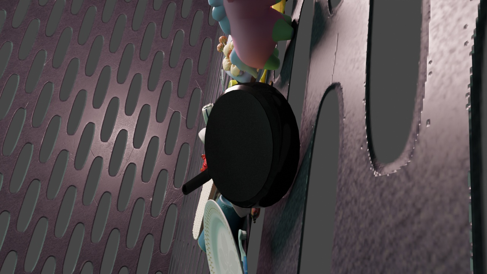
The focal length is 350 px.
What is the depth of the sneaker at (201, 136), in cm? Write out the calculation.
Edges: (202, 108), (240, 217)
Physical span across the line of sight ~ 23.3 cm
Span in pixels = sqrt((240 - 202)**2 + (217 - 108)**2) = 115 px
Depth = focal length * physical span / span in pixels = 350 * 23.3 / 115 = 70.9 cm
